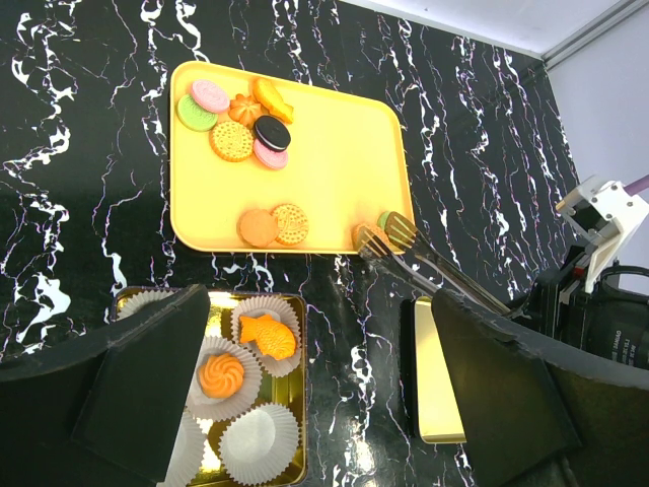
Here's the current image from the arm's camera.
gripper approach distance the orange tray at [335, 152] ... 0.344 m.
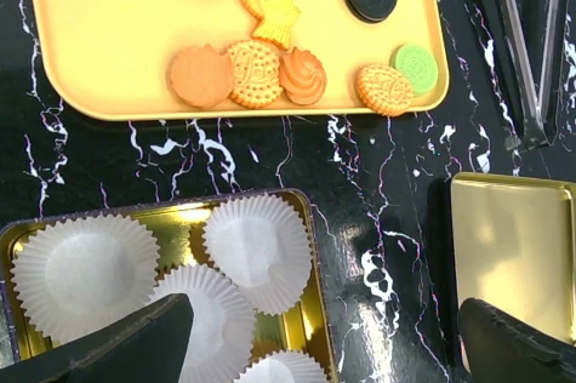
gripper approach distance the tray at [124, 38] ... 0.218 m.
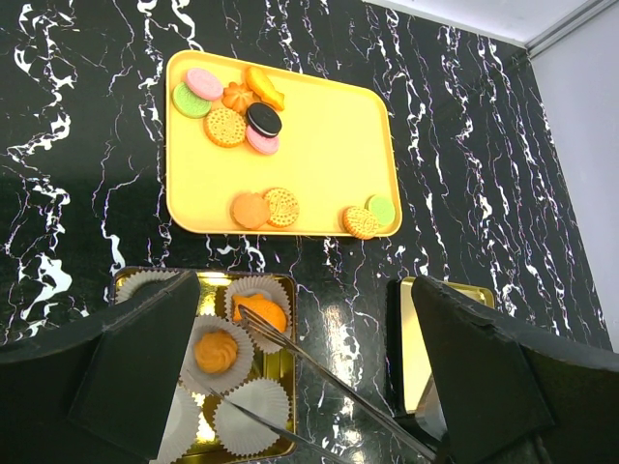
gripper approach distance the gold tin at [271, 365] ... 0.065 m.
